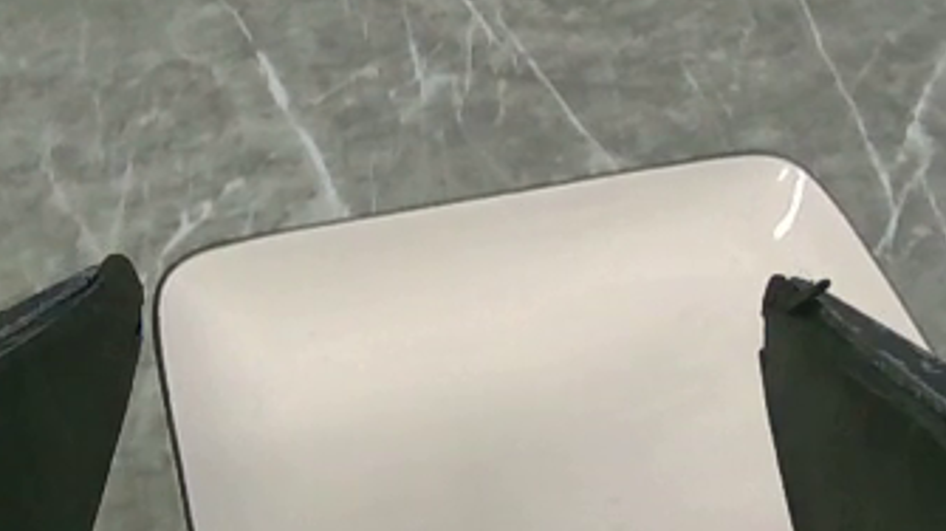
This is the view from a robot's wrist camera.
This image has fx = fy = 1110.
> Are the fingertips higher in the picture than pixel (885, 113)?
no
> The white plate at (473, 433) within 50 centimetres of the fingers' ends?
yes
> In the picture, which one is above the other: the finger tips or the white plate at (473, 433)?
the finger tips
